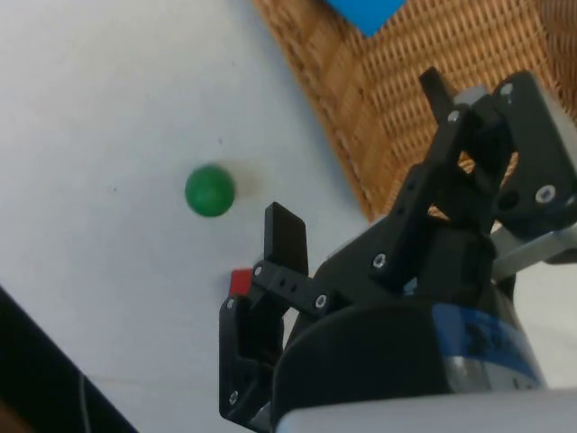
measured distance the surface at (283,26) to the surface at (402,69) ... 10.7 centimetres
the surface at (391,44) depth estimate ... 38.7 centimetres
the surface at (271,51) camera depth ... 40.8 centimetres
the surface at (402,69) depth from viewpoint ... 39.8 centimetres
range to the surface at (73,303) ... 60.2 centimetres
